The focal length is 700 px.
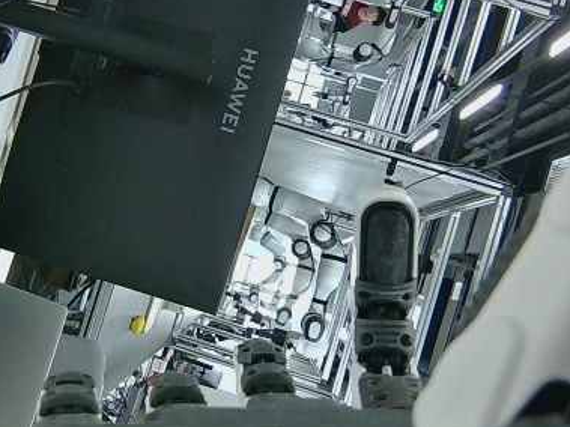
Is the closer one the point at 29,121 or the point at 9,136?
the point at 29,121

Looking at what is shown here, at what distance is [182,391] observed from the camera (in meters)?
0.197

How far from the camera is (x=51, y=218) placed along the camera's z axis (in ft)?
2.797

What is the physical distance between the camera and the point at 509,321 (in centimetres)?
9.7

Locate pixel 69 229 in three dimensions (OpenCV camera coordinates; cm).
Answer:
(-26.7, 2.0, 84.7)

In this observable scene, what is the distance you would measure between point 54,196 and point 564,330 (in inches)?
32.60

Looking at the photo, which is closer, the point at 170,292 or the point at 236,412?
the point at 236,412

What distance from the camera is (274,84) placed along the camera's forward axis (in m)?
0.833

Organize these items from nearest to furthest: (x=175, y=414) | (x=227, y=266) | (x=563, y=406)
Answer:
(x=563, y=406)
(x=175, y=414)
(x=227, y=266)

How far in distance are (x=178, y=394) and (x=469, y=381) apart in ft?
0.385

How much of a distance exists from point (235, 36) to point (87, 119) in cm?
21.0

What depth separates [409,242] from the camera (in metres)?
0.226

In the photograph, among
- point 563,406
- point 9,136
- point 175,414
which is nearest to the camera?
point 563,406

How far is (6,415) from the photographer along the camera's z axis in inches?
35.58

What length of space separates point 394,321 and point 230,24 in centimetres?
69.9

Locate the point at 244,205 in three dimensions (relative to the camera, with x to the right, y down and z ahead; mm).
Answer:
(-48, -10, 823)

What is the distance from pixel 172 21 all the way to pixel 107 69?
0.330 feet

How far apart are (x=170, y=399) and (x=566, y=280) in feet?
0.430

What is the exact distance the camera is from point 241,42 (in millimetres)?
842

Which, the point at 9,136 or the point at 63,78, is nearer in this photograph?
the point at 63,78

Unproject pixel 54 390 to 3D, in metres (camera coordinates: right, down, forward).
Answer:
(-0.062, 0.048, 0.184)

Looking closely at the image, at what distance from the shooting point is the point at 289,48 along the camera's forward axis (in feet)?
2.750

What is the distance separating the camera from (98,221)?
841 mm
